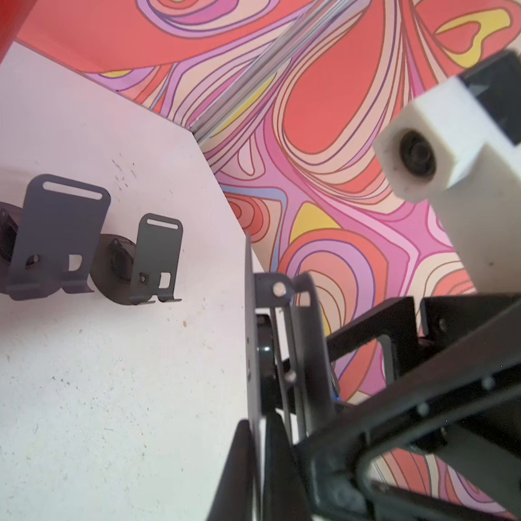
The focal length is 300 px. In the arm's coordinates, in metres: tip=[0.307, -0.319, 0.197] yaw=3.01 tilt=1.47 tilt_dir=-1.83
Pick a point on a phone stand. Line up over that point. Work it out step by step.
Phone stand: at (251, 328)
Spot straight below the gripper: (248, 437)
Offset right in the picture ≈ -0.013 m
Offset up in the picture ≈ 0.025 m
Picture right, in the arm's axes = (cos(yaw), sin(yaw)) = (cos(3.01), sin(3.01)) = (-0.991, 0.131)
Picture up, in the arm's axes = (-sin(yaw), cos(yaw)) = (-0.131, -0.991)
Move = offset right × picture right + offset up × picture up = -0.013 × (-0.991, 0.131) + 0.025 × (-0.131, -0.991) = (0.010, -0.026) m
Goal = tip + move = (0.307, -0.319) + (0.010, -0.026) = (0.317, -0.345) m
Length of the move = √(0.010² + (-0.026)²) = 0.028 m
Lined up already (within 0.02 m)? 0.028 ≥ 0.02, so no
